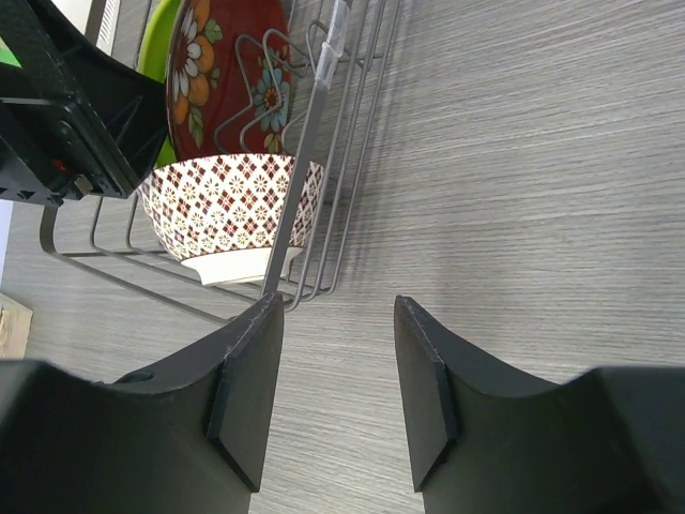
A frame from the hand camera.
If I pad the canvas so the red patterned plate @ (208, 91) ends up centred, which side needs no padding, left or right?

right

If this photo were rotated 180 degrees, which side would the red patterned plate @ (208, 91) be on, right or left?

right

